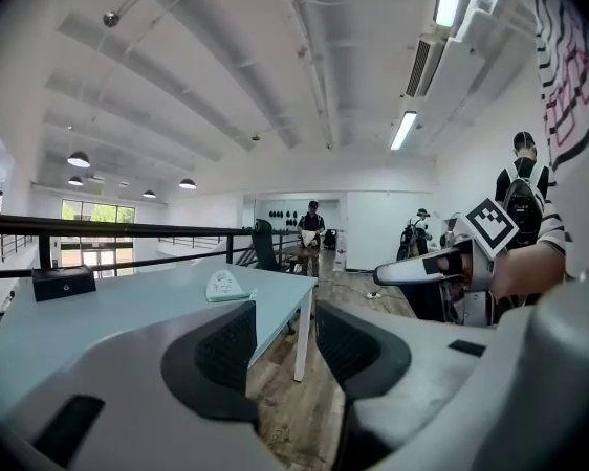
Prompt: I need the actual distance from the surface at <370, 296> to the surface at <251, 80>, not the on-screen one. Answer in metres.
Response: I get 4.643m.

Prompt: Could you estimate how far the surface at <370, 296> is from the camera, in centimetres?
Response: 255.6cm or so.

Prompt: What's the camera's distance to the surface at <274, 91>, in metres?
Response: Looks like 2.570m.

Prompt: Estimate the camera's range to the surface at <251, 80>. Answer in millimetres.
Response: The camera is 2214mm from the surface at <251, 80>.

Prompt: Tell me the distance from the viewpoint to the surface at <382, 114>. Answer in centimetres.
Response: Approximately 275.3cm.

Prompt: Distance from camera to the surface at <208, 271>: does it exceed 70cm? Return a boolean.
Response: true

